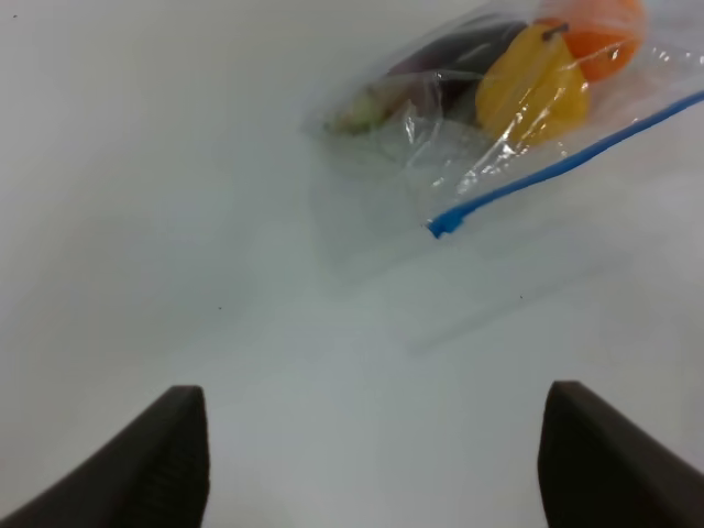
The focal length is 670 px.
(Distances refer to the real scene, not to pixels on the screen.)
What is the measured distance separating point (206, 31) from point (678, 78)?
36.9cm

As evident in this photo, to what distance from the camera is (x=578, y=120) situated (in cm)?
44.1

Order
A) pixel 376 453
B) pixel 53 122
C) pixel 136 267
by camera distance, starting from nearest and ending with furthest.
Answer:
pixel 376 453 → pixel 136 267 → pixel 53 122

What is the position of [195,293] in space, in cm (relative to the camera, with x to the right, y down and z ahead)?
(-9.2, 2.0, 39.8)

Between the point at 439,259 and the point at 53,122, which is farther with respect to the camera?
the point at 53,122

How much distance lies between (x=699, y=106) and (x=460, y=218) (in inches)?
8.25

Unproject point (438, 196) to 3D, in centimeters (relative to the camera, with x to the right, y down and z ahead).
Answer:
(5.8, -4.2, 44.2)

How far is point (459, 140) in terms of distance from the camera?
460 mm

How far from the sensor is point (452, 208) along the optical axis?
43.5cm

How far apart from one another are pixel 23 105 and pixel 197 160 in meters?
0.148

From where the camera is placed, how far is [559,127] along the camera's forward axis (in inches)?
17.38

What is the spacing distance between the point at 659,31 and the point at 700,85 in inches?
2.69

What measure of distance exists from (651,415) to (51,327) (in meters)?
0.331

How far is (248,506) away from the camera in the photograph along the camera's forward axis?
0.323 metres

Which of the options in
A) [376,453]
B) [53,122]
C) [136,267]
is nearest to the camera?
[376,453]

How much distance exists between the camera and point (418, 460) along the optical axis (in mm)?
336

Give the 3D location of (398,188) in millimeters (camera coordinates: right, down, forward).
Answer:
(32, -48, 446)

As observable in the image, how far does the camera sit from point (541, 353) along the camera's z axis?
1.220ft

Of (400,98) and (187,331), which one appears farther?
(400,98)

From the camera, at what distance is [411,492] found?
0.326m

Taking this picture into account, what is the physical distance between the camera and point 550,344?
37.5cm

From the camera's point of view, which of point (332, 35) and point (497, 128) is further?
point (332, 35)
